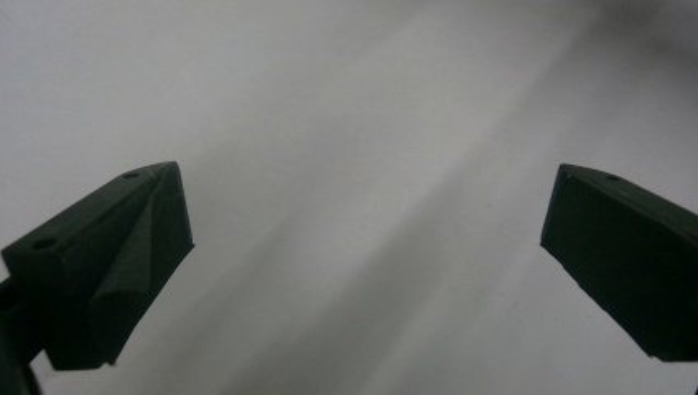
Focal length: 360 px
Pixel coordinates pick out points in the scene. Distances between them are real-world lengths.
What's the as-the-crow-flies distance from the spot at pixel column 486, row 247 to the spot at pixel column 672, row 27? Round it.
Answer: 18 cm.
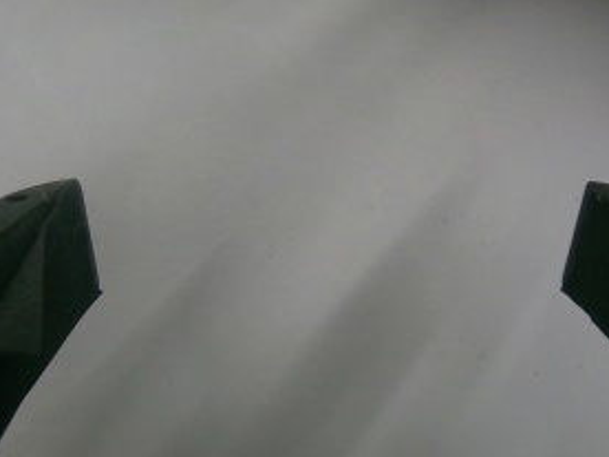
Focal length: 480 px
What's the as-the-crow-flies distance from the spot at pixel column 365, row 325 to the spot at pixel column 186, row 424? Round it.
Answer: 5 cm.
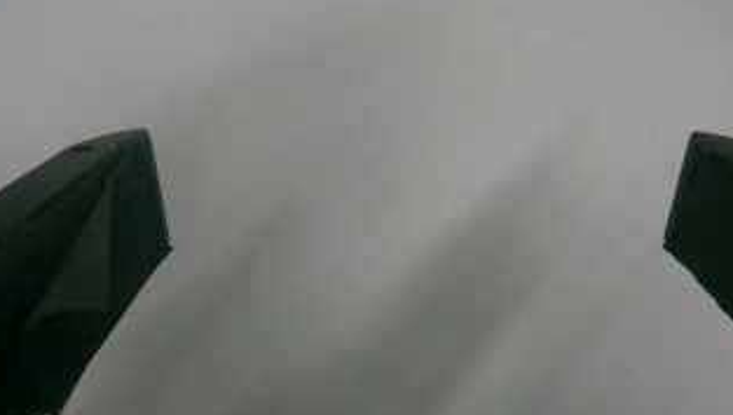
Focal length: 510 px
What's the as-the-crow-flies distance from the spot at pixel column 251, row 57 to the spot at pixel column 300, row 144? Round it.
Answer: 3 cm.
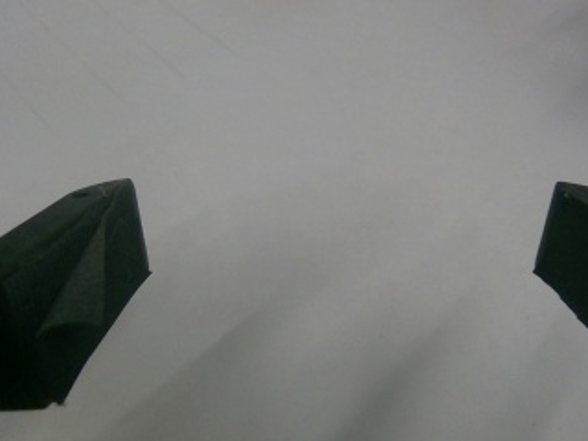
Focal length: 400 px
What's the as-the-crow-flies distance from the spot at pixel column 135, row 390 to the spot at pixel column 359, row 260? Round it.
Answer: 8 cm.
